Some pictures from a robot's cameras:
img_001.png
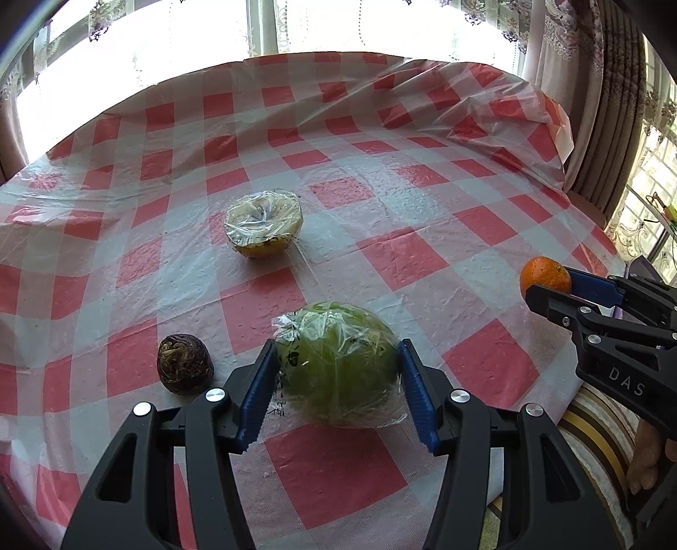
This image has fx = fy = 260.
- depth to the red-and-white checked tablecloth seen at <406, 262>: 19.7 centimeters
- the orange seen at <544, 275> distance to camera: 12.8 centimeters
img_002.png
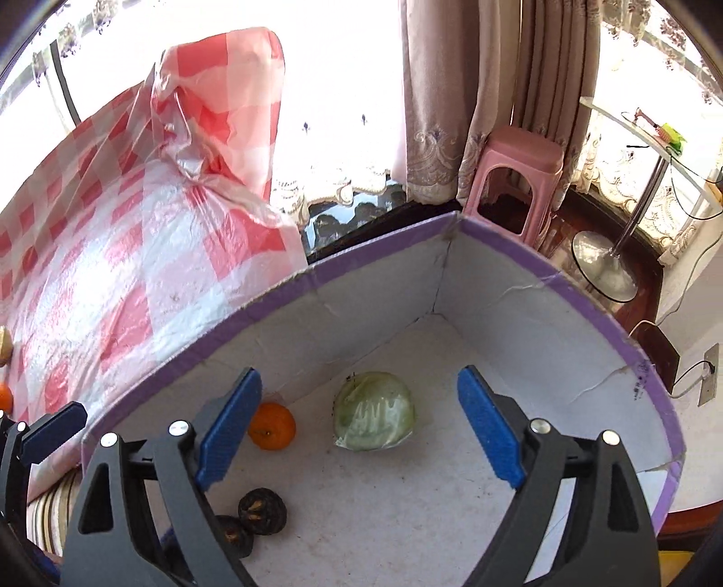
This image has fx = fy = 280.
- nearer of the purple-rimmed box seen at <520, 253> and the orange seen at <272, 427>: the purple-rimmed box
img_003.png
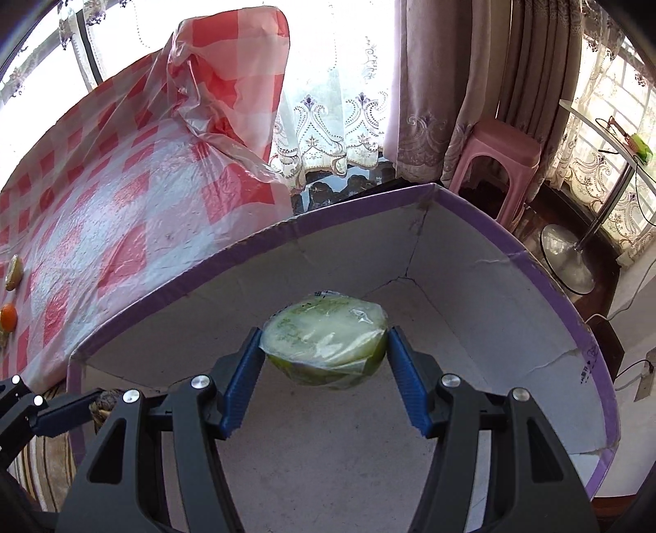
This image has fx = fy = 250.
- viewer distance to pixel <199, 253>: 14.3 centimeters
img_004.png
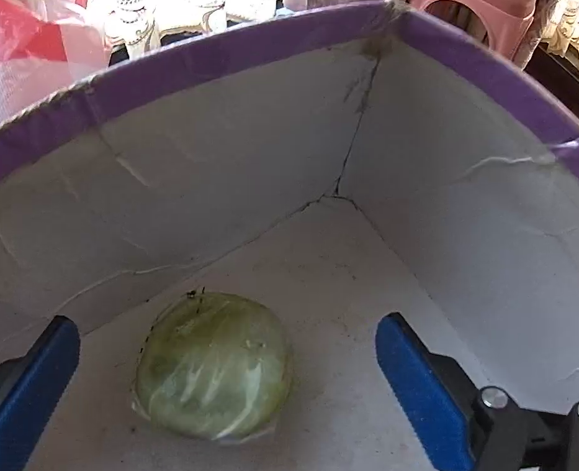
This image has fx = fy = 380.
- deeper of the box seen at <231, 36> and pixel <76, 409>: pixel <76, 409>
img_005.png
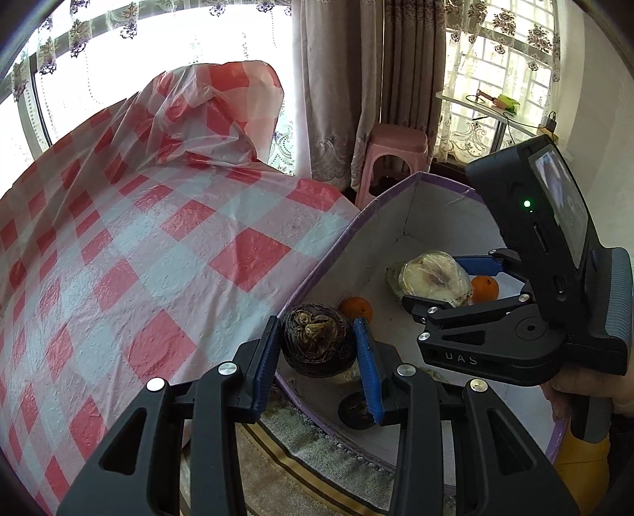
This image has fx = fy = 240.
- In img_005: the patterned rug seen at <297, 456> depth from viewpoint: 11.9 centimeters
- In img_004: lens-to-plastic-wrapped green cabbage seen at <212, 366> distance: 13.1 centimeters
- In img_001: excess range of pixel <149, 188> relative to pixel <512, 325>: 14.2 centimeters
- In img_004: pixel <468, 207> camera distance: 14.2 centimeters
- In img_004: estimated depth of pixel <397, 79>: 12.8 centimeters
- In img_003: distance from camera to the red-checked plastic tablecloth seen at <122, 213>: 18.7 centimeters
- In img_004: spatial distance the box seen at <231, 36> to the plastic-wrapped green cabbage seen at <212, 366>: 10.9 centimeters
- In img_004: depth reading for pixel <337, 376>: 16.7 centimeters
